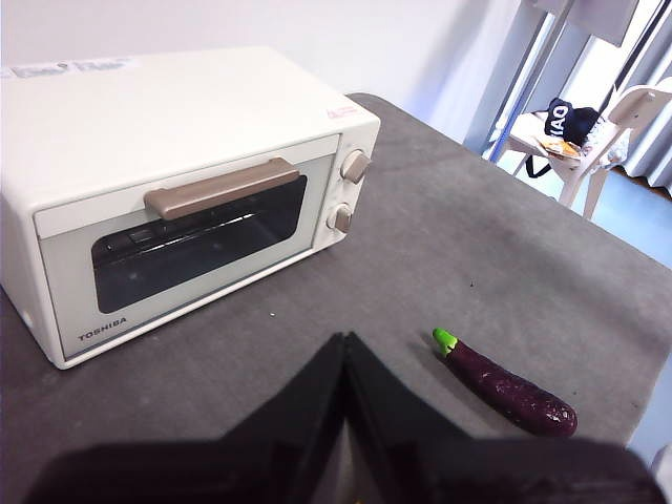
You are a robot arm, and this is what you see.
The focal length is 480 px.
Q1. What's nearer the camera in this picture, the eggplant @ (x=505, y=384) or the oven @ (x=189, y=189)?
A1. the oven

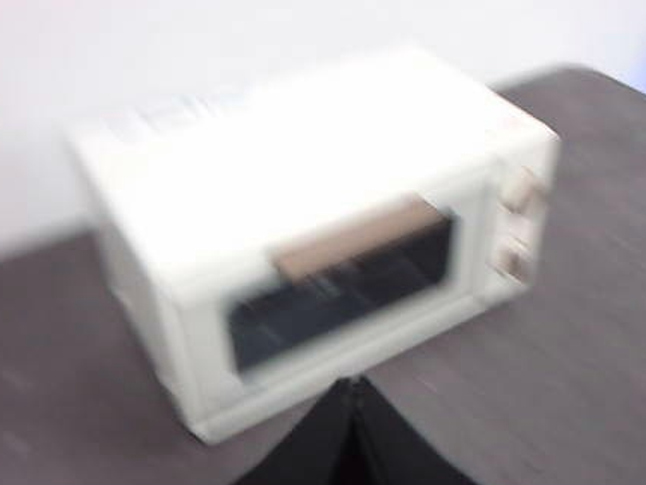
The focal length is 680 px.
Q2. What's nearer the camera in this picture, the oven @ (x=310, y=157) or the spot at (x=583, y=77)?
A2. the oven @ (x=310, y=157)

